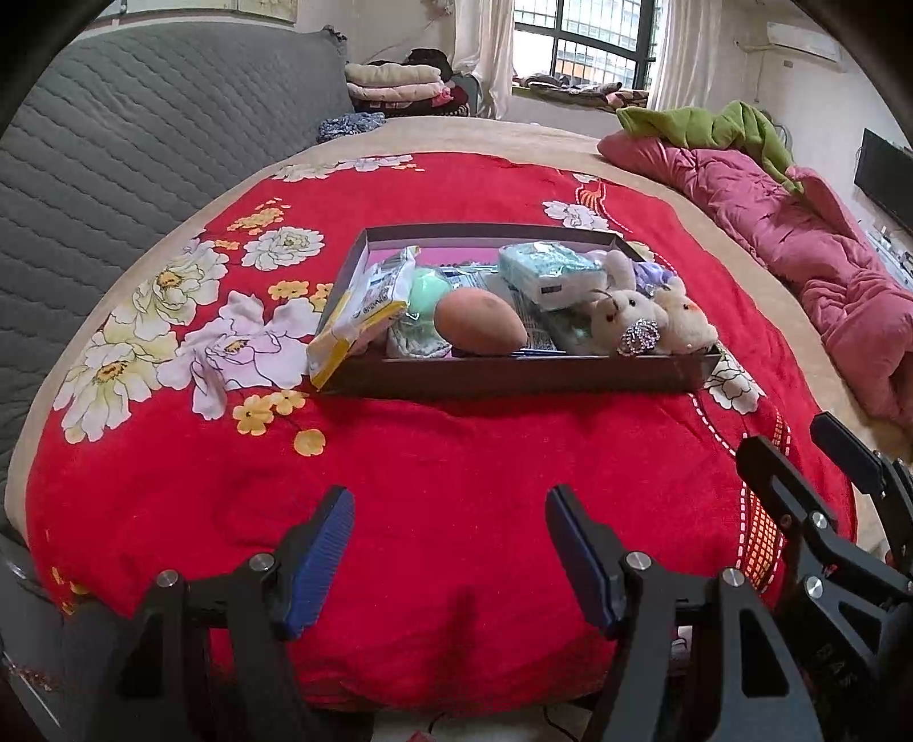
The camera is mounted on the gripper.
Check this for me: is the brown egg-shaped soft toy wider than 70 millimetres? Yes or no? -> no
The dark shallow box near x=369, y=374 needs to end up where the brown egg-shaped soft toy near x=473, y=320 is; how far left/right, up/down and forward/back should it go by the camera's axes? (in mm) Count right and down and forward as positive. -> +62, -29, -14
